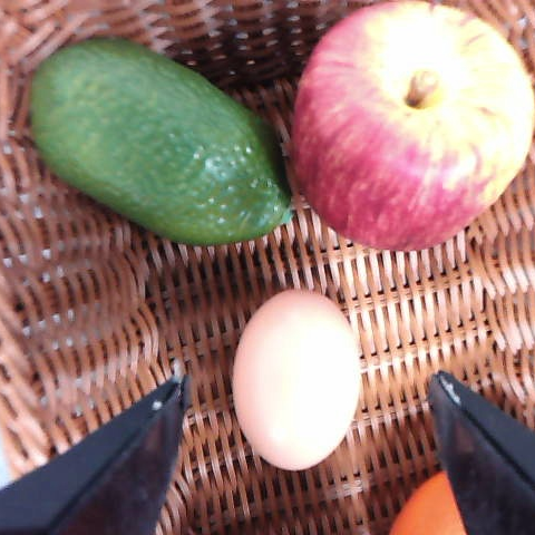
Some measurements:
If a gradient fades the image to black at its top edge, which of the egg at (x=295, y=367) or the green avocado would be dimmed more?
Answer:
The green avocado
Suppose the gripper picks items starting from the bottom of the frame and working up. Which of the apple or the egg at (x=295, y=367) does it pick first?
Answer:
The egg
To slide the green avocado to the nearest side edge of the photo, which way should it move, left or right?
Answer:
Left
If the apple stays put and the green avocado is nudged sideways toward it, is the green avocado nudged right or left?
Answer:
Right
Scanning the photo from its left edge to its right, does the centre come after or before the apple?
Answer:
Before
